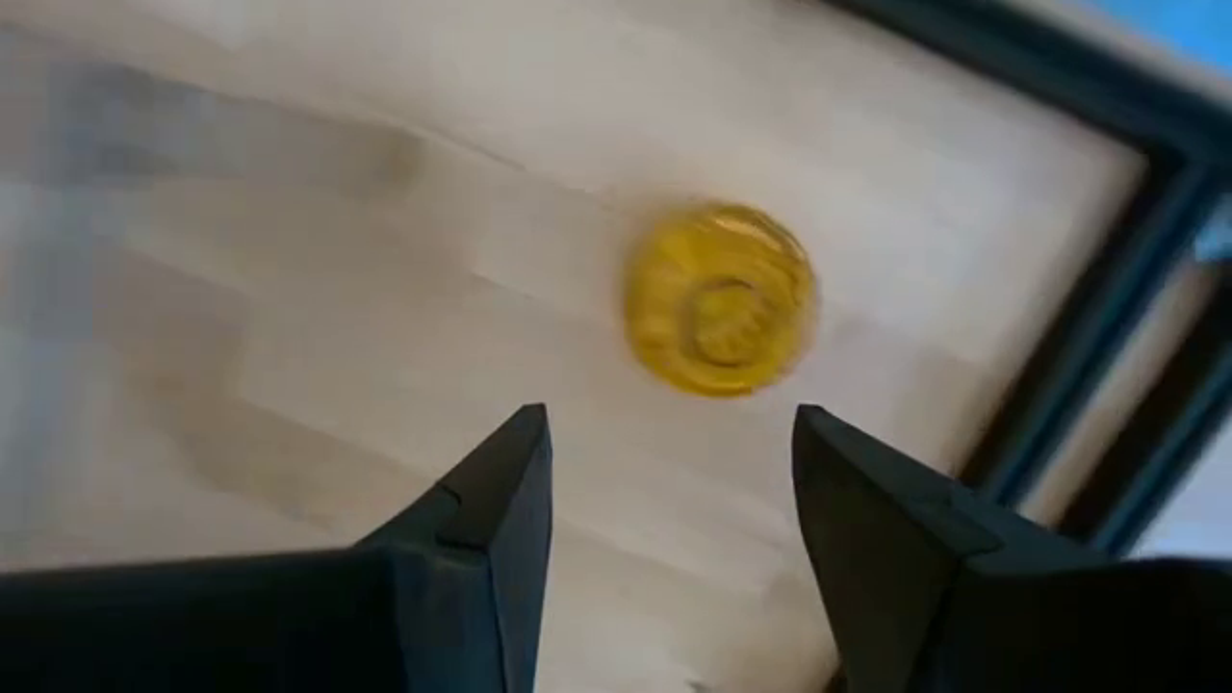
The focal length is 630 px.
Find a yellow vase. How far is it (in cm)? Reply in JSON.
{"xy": [720, 297], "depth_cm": 25.7}
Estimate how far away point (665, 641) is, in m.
0.302
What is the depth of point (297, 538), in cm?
28.7
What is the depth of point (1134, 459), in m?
0.277
